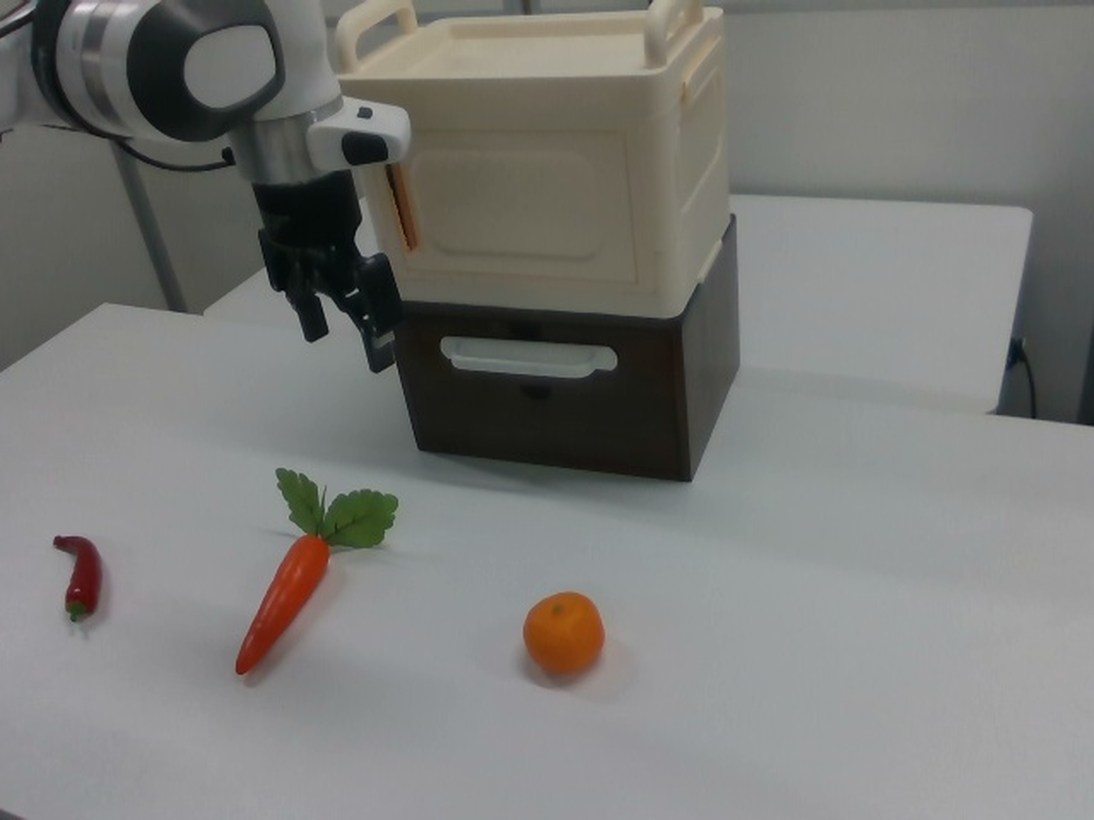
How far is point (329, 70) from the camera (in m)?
0.752
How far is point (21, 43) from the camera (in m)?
0.671
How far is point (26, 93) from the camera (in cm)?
68.1
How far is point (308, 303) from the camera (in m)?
0.893
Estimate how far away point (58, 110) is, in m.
0.690
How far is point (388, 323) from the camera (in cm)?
81.1
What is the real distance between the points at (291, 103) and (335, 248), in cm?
11.6
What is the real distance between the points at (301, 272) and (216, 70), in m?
0.214
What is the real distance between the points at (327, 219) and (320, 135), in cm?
6.7
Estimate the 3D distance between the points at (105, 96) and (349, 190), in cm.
19.4
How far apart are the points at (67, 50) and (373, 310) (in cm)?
26.8
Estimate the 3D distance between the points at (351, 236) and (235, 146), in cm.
10.7
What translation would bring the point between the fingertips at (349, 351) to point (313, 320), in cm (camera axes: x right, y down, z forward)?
-3.4, -2.8, 1.6
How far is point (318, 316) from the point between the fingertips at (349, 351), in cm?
4.8
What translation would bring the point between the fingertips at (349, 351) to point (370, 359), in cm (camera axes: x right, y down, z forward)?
2.5, 0.9, -4.2
